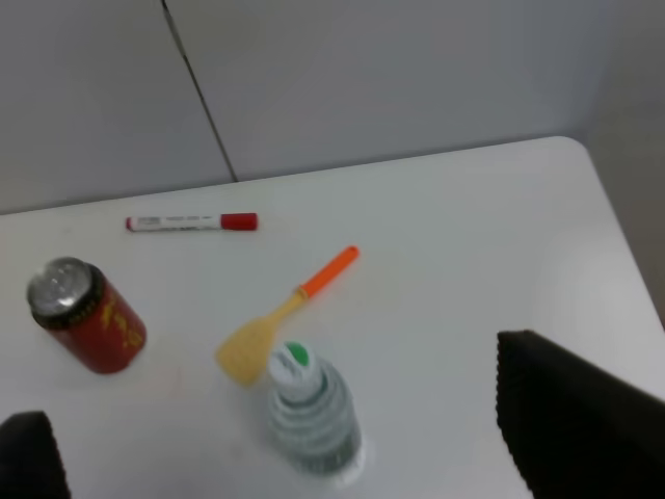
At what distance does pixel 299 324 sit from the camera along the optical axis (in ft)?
1.98

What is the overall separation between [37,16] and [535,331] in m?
0.52

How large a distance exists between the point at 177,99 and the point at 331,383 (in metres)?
0.35

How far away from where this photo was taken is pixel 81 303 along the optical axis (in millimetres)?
507

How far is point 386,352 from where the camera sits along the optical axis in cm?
57.7

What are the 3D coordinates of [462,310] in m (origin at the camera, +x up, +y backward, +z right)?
(-0.055, -0.595, 0.126)

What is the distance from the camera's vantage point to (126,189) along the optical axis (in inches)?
28.51

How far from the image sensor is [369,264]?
64.0cm

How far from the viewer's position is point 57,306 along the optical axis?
501 millimetres

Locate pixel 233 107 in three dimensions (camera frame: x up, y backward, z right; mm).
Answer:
(147, -635, -98)

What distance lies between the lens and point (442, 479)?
1.655ft

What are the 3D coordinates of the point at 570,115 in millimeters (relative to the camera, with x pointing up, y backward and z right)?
(148, -682, 260)

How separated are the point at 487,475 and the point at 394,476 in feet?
0.24

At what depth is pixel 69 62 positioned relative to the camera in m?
0.58

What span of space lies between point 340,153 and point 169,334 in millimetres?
268

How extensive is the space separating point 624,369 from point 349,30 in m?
0.39

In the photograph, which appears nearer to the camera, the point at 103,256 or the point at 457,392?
the point at 457,392

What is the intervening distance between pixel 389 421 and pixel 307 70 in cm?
33.5

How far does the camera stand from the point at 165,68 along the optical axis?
0.59m

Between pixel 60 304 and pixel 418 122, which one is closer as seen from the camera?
pixel 60 304
